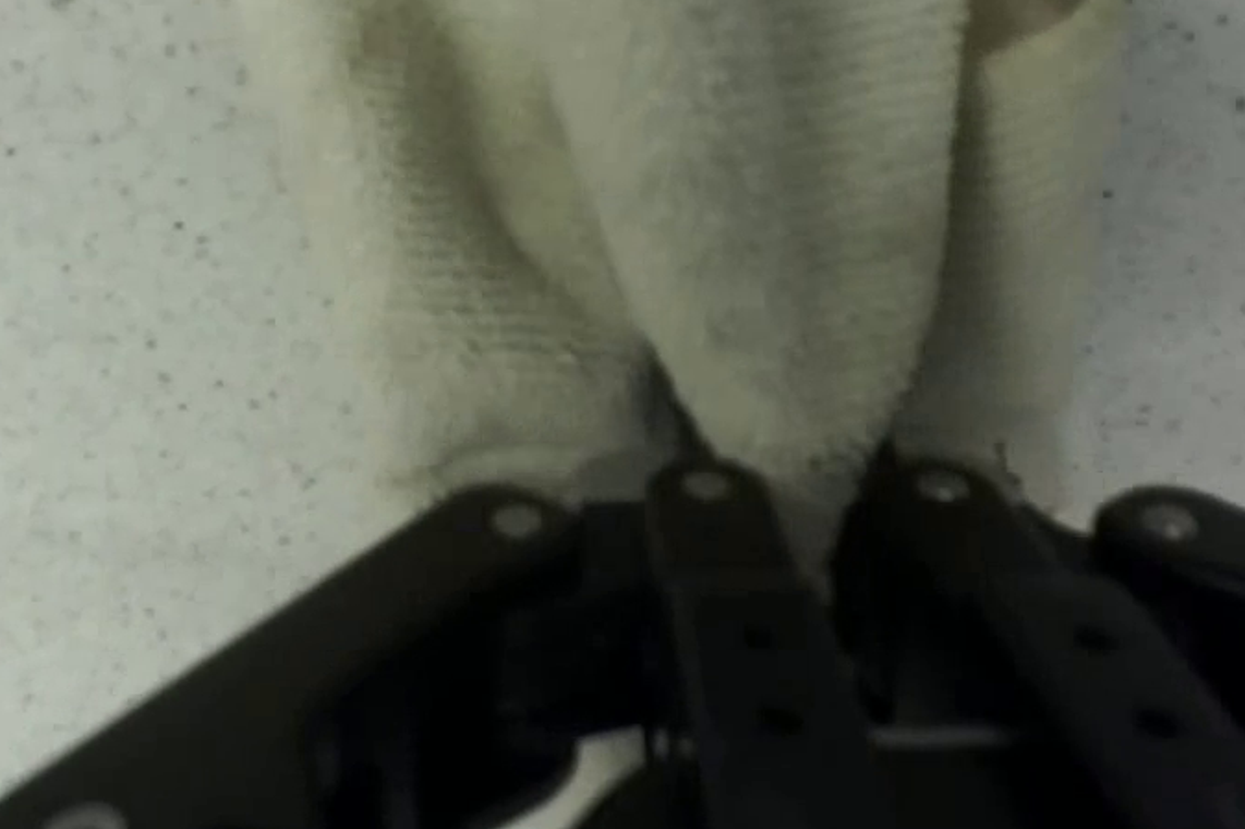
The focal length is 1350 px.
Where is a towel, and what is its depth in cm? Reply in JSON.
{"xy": [682, 87], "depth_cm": 13.9}
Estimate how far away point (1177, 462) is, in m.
0.236
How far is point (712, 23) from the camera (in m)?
0.139
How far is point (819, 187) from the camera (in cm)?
14.6
